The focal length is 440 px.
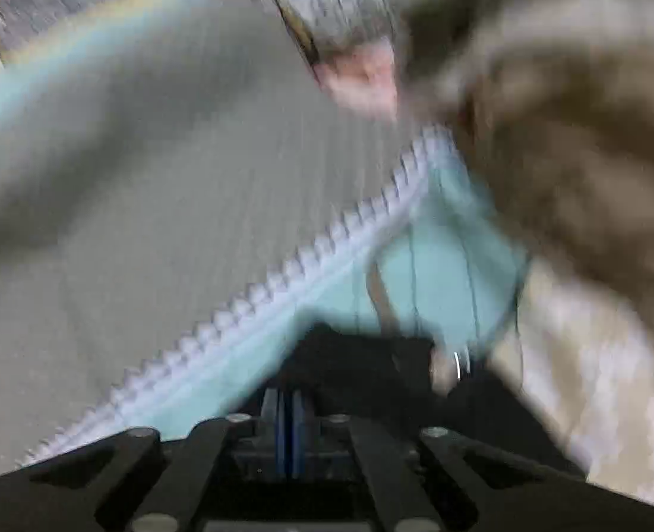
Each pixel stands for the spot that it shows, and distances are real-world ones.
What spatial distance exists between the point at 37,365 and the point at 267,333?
14.3 centimetres

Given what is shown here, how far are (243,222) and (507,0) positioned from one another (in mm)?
189

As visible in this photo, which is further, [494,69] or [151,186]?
[151,186]

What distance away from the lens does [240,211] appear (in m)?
0.269

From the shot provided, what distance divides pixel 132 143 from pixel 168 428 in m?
0.212

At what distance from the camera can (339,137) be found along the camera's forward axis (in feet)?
0.970

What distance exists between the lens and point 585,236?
161 millimetres

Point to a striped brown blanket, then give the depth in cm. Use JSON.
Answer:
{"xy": [591, 150], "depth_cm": 14.6}

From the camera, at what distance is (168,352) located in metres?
0.213

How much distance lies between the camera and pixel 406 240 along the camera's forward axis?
0.221 m

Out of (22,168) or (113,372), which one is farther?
(22,168)

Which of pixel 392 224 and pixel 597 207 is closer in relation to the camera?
pixel 597 207

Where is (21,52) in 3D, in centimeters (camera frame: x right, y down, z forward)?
(-33.1, -24.8, 37.0)

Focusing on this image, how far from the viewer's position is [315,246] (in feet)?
0.790

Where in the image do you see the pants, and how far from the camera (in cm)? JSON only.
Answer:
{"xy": [354, 352], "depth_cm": 19.9}

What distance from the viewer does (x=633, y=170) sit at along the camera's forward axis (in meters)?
0.137

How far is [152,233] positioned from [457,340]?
0.629 ft

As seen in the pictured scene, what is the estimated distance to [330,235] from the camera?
243 mm

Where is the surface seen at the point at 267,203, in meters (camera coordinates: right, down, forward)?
(-0.036, -0.038, 0.270)
